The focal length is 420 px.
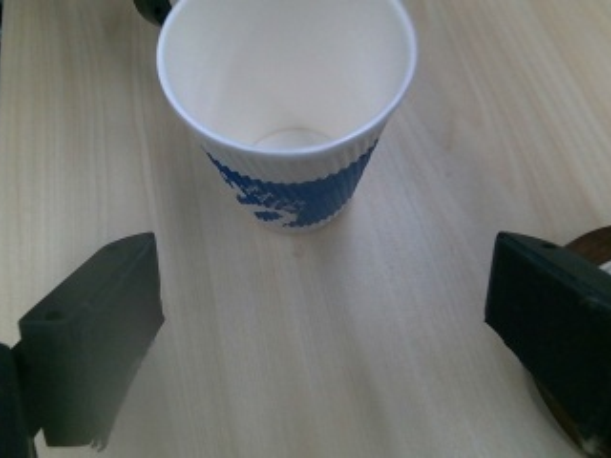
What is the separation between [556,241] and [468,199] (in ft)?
0.141

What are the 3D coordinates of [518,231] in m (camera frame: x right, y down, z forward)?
(0.100, 0.001, 0.199)

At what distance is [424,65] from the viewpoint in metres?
0.236

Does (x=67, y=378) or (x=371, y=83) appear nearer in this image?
(x=67, y=378)

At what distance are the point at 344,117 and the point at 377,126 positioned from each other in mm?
79

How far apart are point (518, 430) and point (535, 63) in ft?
0.620

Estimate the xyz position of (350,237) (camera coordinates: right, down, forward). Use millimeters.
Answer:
(21, 4, 199)

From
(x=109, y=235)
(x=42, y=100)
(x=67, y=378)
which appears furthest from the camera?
(x=42, y=100)

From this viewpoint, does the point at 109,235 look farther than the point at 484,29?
No

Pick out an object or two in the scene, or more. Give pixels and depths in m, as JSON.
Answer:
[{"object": "cup", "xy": [289, 105], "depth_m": 0.202}]

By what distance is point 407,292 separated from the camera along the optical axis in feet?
0.620

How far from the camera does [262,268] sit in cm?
19.4

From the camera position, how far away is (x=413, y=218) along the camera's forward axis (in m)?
0.202

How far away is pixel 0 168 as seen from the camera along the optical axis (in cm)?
21.3

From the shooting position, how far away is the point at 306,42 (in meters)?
0.165

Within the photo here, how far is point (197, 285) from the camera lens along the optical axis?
0.191 meters

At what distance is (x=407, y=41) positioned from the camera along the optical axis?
0.126 meters

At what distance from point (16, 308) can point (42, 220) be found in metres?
0.045
